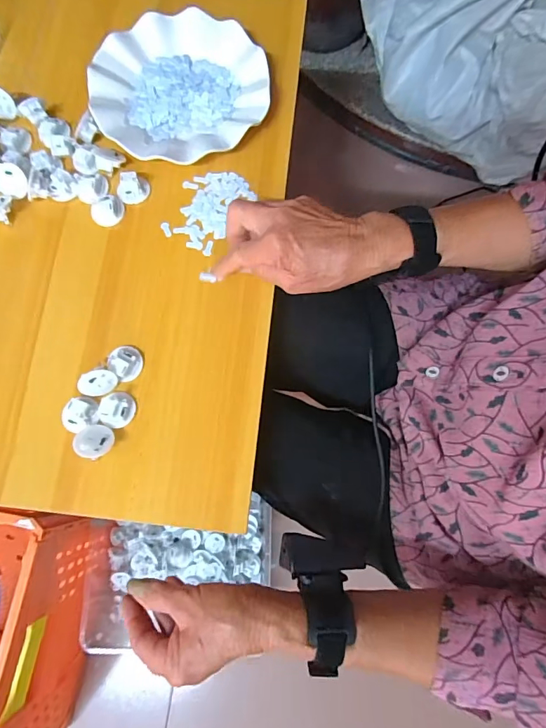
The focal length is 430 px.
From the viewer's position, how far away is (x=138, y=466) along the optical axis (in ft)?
1.25

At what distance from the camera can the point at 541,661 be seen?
11.28 inches

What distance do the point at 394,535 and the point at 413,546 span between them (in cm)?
2.0

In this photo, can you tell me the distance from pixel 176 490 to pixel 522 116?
0.87 metres

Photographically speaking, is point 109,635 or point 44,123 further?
point 109,635

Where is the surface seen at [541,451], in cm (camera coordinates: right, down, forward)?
(17.1, 5.6, 27.2)

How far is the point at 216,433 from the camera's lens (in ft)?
1.30

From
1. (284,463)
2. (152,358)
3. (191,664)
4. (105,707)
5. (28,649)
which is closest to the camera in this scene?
(191,664)

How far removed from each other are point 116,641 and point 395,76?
1216 mm

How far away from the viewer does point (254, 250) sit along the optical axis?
365 millimetres

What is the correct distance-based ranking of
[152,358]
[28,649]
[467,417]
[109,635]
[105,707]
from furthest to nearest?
[105,707] > [109,635] > [28,649] > [152,358] > [467,417]

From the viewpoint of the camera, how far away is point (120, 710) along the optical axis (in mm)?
914

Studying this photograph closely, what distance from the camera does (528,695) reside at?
286 millimetres

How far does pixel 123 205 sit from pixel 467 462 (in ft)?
1.32

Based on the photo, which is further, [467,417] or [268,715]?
[268,715]

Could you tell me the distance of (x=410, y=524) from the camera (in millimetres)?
417

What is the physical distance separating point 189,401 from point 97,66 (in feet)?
1.21

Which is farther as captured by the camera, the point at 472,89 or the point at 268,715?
the point at 268,715

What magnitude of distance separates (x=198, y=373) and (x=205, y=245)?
130 mm

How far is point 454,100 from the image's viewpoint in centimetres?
83.1

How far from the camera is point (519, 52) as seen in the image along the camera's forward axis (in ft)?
2.59

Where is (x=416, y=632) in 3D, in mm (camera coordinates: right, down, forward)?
(107, 201, 321)

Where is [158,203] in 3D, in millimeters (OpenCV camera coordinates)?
(-119, -167, 447)
